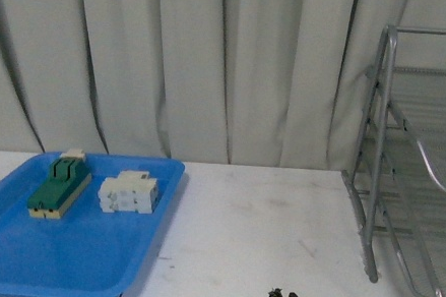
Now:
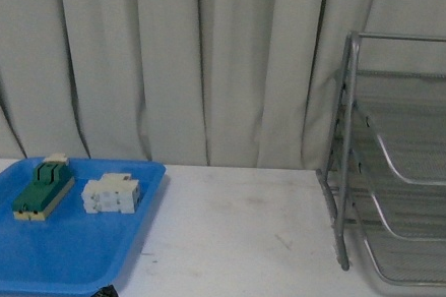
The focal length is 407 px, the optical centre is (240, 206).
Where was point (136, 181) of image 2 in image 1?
[154, 180]
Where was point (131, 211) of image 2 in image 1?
[149, 211]
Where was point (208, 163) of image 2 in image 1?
[229, 161]
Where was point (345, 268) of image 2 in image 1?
[374, 279]
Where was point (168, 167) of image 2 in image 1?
[187, 165]
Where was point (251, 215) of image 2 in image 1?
[273, 218]
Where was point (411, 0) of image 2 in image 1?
out of view
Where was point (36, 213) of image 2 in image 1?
[51, 211]
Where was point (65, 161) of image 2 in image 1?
[82, 157]
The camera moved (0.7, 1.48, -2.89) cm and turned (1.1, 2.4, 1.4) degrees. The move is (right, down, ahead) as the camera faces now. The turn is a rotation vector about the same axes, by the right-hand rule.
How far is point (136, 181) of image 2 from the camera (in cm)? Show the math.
In image 1: (154, 180)
Lens distortion: small
Corrected for the turn = (154, 180) rotated by (-1.1, -2.4, -1.4) degrees = (136, 190)
Disparity in y = 190 − 181 = 9 px, too small to triangulate
Depth by eye ≈ 62.8 cm
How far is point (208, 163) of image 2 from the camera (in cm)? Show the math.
In image 1: (229, 161)
Lens distortion: small
Corrected for the turn = (229, 161) rotated by (-1.1, -2.4, -1.4) degrees = (211, 169)
Disparity in y = 169 − 163 = 6 px, too small to triangulate
Depth by eye ≈ 76.3 cm
